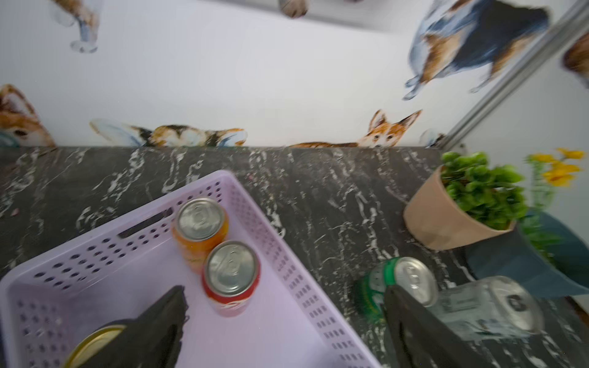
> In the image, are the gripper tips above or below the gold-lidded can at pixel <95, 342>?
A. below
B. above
B
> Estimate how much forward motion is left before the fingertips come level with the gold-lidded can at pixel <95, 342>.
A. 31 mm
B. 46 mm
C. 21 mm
A
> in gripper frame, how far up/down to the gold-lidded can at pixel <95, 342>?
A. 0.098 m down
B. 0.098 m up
A
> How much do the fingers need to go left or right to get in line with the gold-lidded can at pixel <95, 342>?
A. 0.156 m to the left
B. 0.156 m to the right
A
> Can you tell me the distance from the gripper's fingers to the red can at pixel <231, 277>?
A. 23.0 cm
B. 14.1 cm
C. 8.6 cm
B
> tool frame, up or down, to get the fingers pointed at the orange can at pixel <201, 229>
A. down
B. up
A
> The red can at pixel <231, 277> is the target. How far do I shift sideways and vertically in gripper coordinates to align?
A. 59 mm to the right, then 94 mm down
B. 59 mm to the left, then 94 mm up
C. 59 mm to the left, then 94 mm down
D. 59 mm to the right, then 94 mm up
C
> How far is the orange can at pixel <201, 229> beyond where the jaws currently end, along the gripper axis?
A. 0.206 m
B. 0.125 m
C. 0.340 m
B
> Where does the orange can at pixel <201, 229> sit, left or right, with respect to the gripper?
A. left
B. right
A
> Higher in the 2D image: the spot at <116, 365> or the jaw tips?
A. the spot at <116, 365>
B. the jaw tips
B
